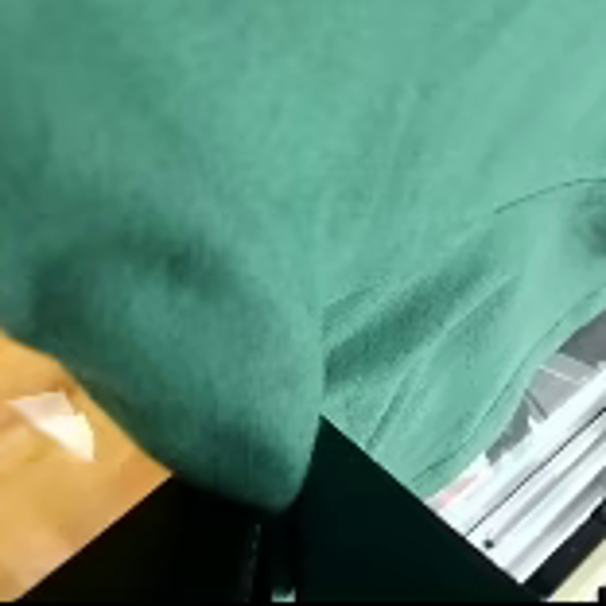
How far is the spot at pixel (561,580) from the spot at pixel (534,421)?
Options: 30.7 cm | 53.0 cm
53.0 cm
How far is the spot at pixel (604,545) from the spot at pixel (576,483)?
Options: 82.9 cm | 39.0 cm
39.0 cm
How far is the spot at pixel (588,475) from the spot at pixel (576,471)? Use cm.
1.7 cm.
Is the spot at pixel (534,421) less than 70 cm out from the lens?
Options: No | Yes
Yes
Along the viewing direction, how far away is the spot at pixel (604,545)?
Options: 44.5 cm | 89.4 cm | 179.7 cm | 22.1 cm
89.4 cm
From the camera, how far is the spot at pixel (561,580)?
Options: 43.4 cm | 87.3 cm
87.3 cm
